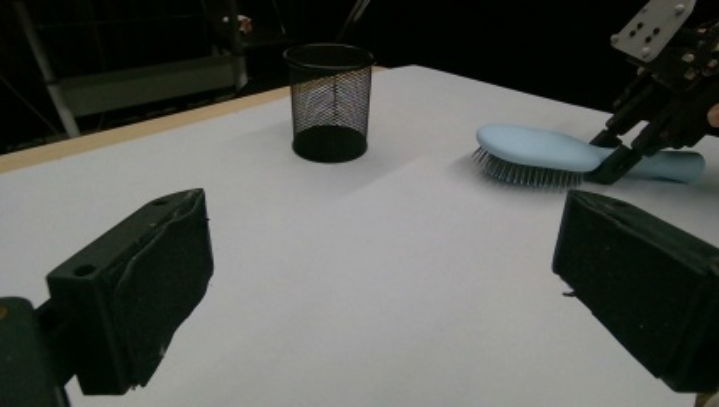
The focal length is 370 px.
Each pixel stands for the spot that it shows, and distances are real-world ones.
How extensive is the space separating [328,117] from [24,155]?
338 millimetres

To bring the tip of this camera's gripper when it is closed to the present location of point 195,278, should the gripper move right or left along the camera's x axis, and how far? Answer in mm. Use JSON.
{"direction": "left", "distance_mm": 48}

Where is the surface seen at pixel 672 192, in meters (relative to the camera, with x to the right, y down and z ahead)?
(0.314, -0.011, 0.366)

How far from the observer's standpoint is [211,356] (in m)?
0.199

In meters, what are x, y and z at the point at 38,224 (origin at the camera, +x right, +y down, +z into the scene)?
(-0.249, 0.016, 0.283)

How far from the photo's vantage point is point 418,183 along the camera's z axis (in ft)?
1.170

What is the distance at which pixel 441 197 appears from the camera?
338 millimetres

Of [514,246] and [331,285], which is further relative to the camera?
[514,246]

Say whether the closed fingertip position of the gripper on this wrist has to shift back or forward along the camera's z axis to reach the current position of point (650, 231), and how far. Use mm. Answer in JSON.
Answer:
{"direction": "back", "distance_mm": 41}

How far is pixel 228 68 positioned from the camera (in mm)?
1717

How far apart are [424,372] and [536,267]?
4.95 inches

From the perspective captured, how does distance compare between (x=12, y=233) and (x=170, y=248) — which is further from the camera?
(x=12, y=233)

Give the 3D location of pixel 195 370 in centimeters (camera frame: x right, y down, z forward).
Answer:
(-8.6, 8.8, 19.2)

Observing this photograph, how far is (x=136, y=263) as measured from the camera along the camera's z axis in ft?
0.216

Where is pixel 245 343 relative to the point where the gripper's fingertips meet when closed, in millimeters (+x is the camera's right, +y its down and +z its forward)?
(-74, 77, 95)

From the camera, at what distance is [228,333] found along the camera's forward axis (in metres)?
0.212

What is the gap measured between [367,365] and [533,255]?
0.157 meters

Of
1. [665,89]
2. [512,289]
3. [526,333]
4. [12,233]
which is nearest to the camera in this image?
[526,333]

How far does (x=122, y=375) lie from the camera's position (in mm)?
64

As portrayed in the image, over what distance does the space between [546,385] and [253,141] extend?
1.168 feet

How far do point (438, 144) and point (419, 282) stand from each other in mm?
224

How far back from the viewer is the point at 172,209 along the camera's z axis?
0.080 m

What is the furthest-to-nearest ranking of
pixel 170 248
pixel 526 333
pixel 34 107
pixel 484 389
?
pixel 34 107
pixel 526 333
pixel 484 389
pixel 170 248

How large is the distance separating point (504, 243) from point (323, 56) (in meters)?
0.256

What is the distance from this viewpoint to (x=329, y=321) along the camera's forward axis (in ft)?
0.726

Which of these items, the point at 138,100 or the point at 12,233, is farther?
the point at 138,100

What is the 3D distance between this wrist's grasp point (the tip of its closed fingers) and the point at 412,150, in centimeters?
31.5
